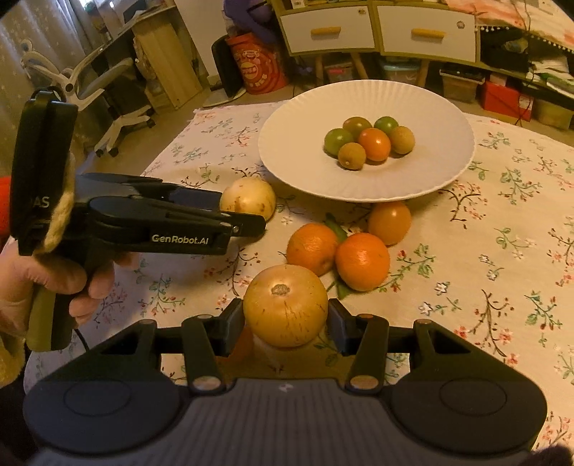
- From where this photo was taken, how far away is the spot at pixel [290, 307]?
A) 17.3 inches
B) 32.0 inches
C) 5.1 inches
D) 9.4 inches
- C
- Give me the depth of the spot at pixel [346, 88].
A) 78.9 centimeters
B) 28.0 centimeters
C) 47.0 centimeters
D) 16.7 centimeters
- B
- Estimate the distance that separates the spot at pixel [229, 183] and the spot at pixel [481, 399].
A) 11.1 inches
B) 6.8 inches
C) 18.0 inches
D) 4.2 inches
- A
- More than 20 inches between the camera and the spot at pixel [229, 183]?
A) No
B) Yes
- A
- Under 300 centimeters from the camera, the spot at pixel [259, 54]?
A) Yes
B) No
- A
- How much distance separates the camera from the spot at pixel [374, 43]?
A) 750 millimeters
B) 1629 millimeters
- A
